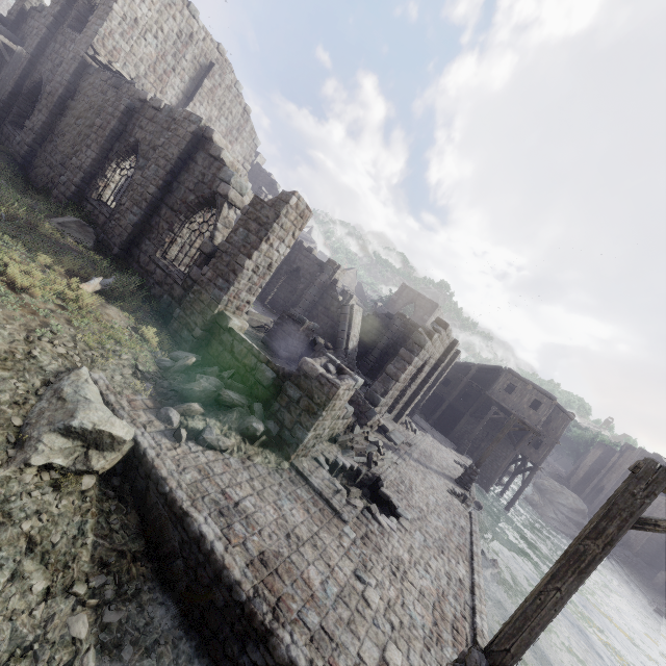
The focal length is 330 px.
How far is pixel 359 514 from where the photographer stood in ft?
28.3

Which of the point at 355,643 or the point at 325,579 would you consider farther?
the point at 325,579

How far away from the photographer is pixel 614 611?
23.7 meters

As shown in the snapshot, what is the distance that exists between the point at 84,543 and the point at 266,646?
112 inches

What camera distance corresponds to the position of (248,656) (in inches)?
174

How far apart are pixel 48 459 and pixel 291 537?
164 inches

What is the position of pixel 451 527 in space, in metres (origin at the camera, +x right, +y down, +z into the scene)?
(4.21, 6.92, 11.87)

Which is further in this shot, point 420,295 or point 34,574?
point 420,295

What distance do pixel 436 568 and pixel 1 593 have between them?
28.6ft

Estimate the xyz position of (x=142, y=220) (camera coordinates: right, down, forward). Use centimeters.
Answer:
(-711, -420, 1240)

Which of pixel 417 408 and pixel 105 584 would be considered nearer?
pixel 105 584

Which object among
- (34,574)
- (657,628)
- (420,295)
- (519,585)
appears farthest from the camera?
(420,295)

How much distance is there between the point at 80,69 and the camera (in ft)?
52.9

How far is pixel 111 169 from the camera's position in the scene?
562 inches

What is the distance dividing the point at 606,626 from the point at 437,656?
23.1 meters

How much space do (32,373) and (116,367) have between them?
1.71m

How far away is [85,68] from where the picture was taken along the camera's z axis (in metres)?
16.2

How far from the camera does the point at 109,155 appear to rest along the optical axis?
14.2 m

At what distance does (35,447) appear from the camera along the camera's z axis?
15.3 feet

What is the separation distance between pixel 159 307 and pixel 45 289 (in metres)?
4.25

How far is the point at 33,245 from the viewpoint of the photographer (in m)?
8.82

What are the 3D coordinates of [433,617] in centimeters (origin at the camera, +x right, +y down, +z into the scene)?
(206, 585, 685)

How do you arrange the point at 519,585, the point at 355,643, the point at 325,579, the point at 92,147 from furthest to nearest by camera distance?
the point at 519,585 > the point at 92,147 > the point at 325,579 > the point at 355,643
